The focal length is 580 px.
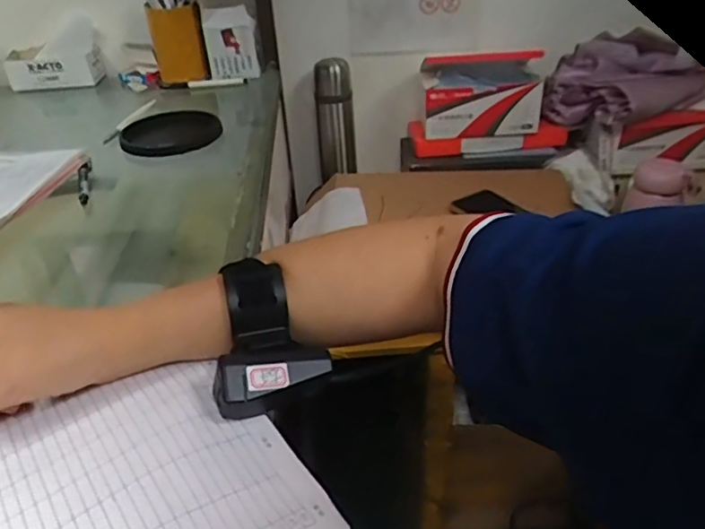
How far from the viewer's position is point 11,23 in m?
0.923

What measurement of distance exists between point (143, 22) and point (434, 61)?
45.8 cm

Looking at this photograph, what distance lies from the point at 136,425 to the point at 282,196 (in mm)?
690

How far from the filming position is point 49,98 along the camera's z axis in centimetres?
93.6

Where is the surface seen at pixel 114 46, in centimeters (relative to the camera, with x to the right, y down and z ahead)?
(-38.4, -35.3, 93.8)

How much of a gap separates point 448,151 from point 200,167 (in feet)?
1.397

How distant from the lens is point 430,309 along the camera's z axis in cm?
36.4

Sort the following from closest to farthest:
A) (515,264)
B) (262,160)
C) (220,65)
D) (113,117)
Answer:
(515,264) → (262,160) → (220,65) → (113,117)

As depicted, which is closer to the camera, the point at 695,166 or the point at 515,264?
the point at 515,264

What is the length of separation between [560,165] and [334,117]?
0.386 m

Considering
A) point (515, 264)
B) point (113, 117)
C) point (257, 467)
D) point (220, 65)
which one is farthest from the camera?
point (113, 117)

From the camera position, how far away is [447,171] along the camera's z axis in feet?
3.109

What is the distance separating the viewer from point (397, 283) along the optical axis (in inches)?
14.15

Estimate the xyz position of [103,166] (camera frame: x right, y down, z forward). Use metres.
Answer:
(-0.431, -0.170, 1.006)

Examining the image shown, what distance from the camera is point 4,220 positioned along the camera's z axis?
0.548m

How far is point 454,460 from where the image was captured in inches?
35.43

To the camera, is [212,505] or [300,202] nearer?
[212,505]

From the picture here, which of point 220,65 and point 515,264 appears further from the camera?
point 220,65

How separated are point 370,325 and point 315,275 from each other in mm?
47

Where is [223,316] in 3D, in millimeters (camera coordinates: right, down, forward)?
(-77, 32, 350)

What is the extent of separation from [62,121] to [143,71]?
16.1cm

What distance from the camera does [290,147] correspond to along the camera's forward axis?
101.2cm

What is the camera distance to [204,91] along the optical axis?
2.909ft
